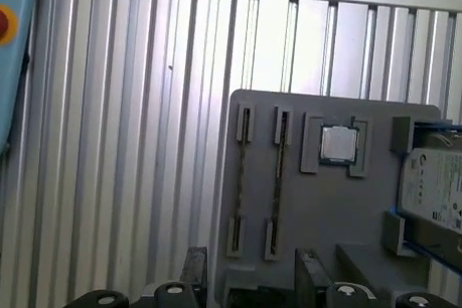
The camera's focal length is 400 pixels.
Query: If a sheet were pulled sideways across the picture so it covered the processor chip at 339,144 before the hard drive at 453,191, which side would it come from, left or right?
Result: left
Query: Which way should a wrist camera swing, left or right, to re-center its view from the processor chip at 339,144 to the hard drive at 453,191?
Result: right
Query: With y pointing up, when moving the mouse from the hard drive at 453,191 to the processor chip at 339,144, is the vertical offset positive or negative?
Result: positive
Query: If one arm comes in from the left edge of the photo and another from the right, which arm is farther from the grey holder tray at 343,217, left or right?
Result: left
